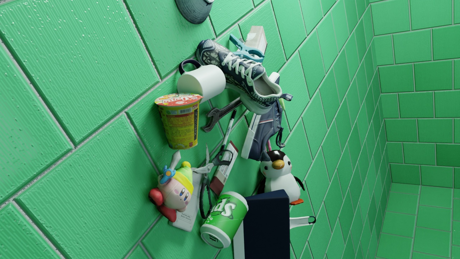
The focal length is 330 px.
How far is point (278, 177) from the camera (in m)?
1.046
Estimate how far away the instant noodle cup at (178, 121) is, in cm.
74.5
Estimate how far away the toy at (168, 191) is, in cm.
74.9
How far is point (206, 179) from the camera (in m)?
0.863
